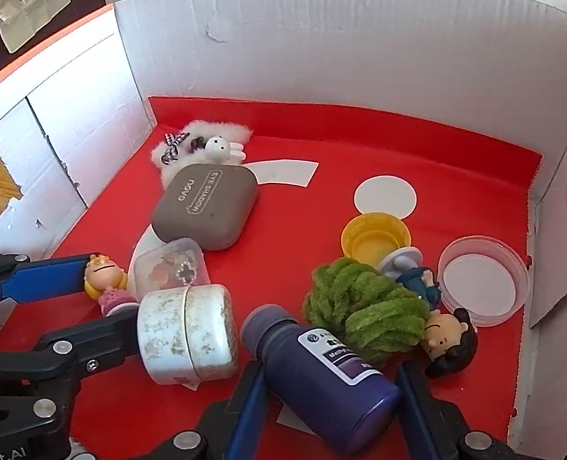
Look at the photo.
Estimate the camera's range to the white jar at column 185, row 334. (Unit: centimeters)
11 centimeters
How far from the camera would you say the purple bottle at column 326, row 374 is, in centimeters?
10 centimeters
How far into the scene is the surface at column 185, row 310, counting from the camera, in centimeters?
12 centimeters
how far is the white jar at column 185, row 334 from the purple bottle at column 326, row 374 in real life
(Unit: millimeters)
48 millimeters
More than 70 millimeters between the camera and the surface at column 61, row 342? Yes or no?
yes
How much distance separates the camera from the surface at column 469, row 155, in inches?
7 inches
